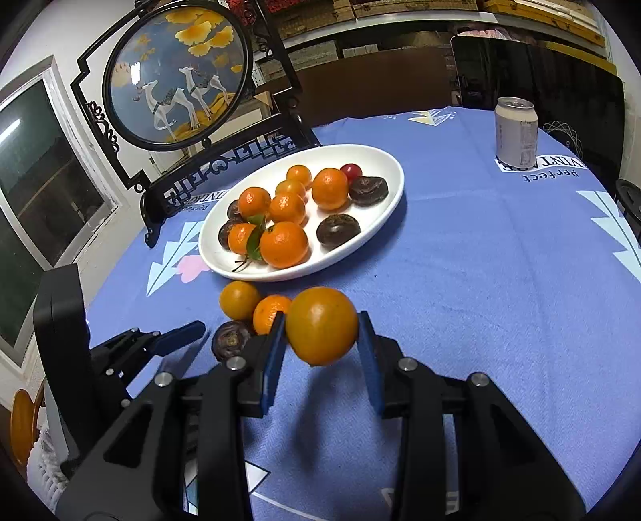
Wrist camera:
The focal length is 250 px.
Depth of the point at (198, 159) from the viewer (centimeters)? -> 40.8
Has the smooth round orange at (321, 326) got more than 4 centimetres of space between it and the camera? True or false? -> True
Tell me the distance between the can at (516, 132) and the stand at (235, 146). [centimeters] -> 45.9
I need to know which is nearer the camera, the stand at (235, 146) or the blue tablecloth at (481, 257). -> blue tablecloth
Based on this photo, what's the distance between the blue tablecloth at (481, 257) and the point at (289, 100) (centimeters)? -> 40.4
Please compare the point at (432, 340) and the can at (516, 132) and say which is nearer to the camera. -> point at (432, 340)
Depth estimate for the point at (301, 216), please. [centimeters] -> 26.3
